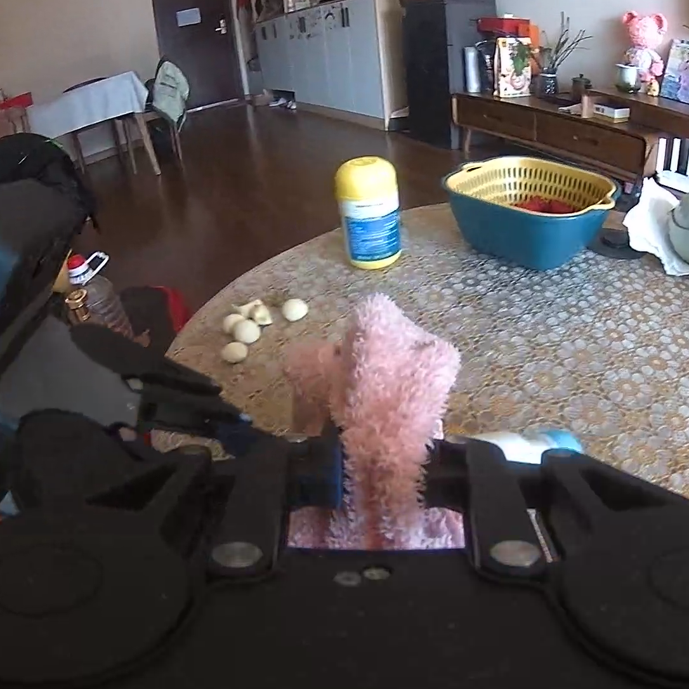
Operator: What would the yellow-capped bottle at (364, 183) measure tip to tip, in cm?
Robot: Best guess, 11.9 cm.
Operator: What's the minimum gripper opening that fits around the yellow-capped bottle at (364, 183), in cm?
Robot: About 6.0 cm across.
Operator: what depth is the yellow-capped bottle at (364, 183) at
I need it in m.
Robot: 0.460 m.
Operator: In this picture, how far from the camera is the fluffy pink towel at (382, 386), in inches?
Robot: Its depth is about 4.6 in.
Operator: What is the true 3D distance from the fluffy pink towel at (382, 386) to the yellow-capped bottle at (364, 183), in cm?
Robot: Estimated: 37.2 cm.
